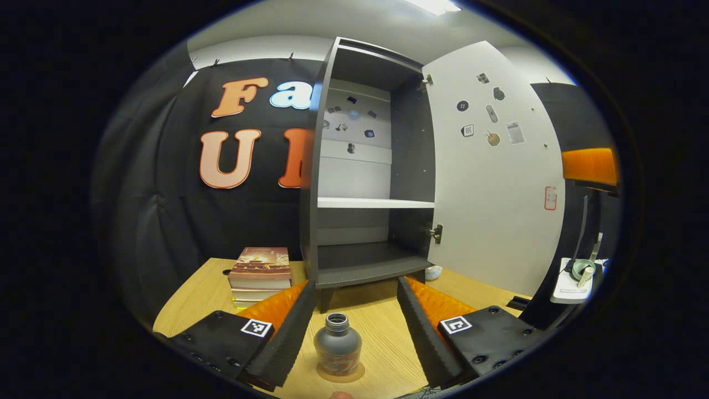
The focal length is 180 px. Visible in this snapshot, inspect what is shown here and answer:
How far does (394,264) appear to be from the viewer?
18.16 inches

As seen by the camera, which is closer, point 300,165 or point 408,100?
point 408,100

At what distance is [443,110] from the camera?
1.324 ft

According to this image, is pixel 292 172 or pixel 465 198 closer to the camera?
pixel 465 198

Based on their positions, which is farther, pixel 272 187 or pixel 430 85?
pixel 272 187

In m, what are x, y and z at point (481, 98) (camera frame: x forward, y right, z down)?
(0.272, 0.313, -0.288)

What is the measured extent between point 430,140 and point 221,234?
94.8 cm

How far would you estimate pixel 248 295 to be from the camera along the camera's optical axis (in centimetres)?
33.9

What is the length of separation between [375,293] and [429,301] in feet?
1.521

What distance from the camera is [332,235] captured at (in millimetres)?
628

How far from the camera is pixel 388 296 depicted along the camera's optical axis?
1.551 ft

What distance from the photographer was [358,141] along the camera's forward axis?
0.658 m

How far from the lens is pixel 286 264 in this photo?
18.75 inches

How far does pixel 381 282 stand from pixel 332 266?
0.221 meters

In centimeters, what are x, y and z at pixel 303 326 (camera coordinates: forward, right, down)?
(9.4, -3.5, 10.1)

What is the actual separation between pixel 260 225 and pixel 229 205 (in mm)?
176

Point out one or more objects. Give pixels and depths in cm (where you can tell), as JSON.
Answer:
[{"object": "light shelf", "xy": [374, 203], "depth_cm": 37.4}, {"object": "coaster", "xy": [354, 374]}, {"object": "bottle", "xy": [337, 351]}, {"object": "wooden tabletop", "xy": [194, 293]}, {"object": "cabinet door", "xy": [493, 183], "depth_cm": 29.0}]

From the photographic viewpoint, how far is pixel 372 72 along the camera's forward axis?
1.690 feet
